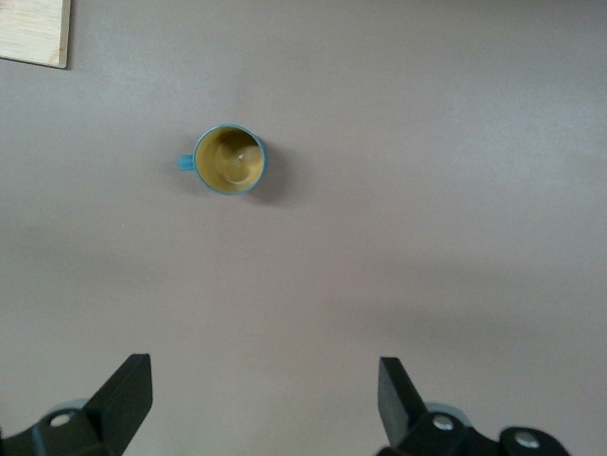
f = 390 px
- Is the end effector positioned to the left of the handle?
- No
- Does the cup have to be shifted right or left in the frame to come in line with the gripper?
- Right
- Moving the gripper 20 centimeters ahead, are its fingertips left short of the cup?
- Yes
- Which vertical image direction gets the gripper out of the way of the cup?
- Down
